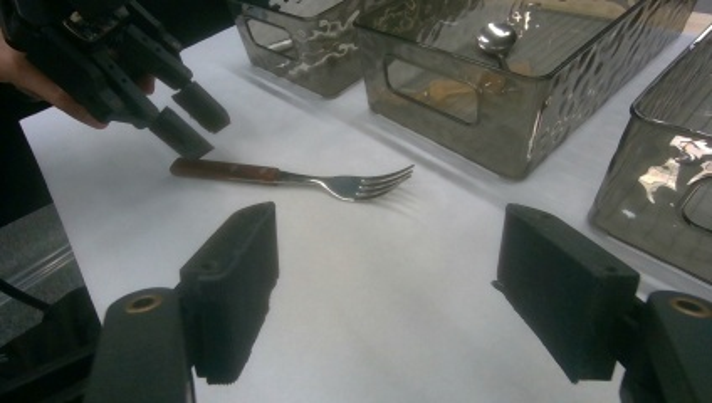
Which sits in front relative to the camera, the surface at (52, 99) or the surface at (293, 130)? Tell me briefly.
The surface at (52, 99), by the look of it.
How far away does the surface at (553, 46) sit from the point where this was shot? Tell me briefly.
34.7 cm.
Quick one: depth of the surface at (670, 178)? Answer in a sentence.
That's 16.0 cm.
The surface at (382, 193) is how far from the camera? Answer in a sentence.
That's 25.5 cm.
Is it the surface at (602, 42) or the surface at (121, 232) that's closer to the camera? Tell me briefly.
Going with the surface at (602, 42).
